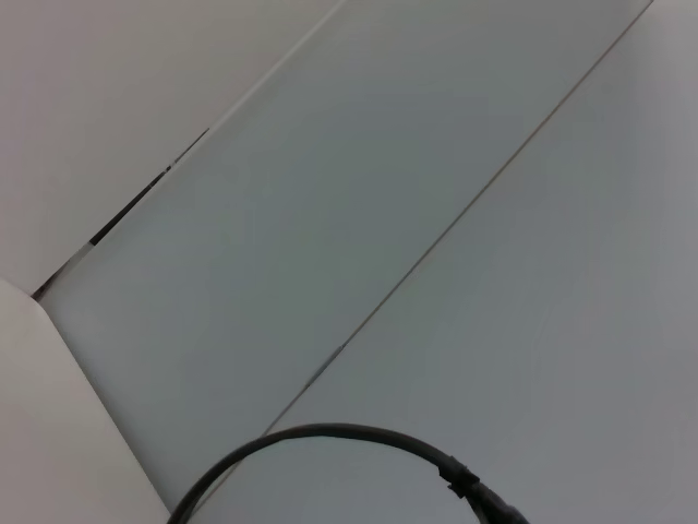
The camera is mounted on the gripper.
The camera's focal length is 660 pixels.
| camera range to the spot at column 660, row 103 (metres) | 0.587 |
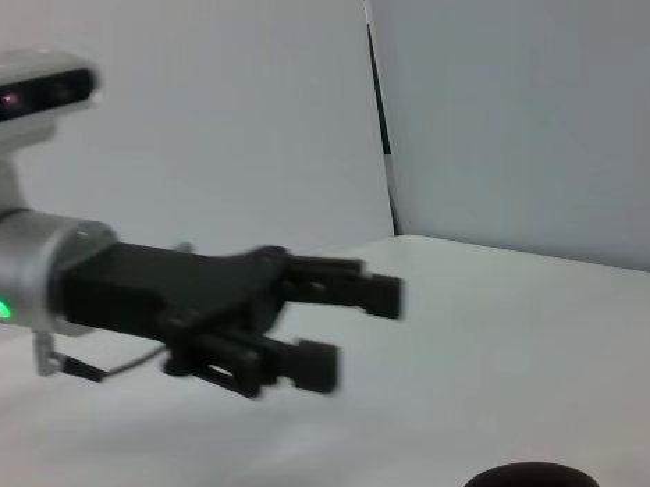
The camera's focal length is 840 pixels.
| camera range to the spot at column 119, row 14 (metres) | 0.832 |
